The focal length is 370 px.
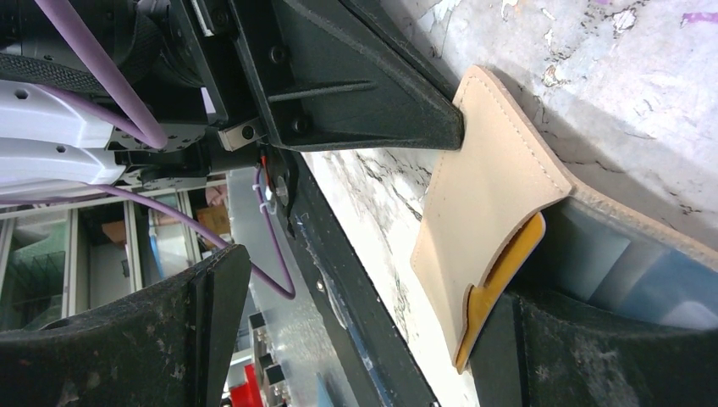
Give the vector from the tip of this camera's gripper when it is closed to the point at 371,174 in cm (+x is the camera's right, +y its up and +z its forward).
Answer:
(1.1, 3.7, 6.1)

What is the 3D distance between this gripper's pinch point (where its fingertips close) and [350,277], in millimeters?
133

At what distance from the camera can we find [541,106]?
106mm

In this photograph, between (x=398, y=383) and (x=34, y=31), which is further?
(x=398, y=383)

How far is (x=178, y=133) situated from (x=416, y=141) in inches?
7.60

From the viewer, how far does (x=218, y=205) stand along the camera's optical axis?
259.8 cm

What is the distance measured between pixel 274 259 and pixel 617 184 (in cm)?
48.6

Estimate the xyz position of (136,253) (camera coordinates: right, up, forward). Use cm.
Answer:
(-136.2, -29.3, 221.1)

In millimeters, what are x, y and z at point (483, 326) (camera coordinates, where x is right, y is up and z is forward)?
(37, -36, 109)

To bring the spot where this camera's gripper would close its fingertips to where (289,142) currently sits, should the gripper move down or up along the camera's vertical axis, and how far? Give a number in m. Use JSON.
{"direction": "up", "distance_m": 0.046}

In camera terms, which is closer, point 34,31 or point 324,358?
point 34,31

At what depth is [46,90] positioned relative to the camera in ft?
0.648

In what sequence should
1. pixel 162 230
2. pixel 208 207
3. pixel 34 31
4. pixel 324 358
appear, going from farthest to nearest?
pixel 208 207, pixel 162 230, pixel 324 358, pixel 34 31

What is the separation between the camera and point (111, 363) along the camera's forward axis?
6.8 centimetres

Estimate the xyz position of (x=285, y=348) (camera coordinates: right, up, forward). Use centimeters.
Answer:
(-12.1, -22.9, 59.0)

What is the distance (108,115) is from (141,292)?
17.6 centimetres

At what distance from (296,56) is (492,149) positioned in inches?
3.48

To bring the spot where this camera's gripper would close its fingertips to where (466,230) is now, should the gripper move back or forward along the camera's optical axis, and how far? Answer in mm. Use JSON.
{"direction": "back", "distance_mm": 30}

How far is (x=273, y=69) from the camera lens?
0.149 m

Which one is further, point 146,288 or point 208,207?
point 208,207

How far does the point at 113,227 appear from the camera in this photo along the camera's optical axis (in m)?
2.361

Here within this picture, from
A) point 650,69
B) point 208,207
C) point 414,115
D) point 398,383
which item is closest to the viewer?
point 650,69

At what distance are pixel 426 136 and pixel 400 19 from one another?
0.064 m

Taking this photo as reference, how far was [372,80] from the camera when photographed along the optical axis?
130 millimetres

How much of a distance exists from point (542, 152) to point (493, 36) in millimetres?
49

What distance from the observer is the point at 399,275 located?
20.3 cm

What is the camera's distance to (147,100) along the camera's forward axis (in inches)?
8.92
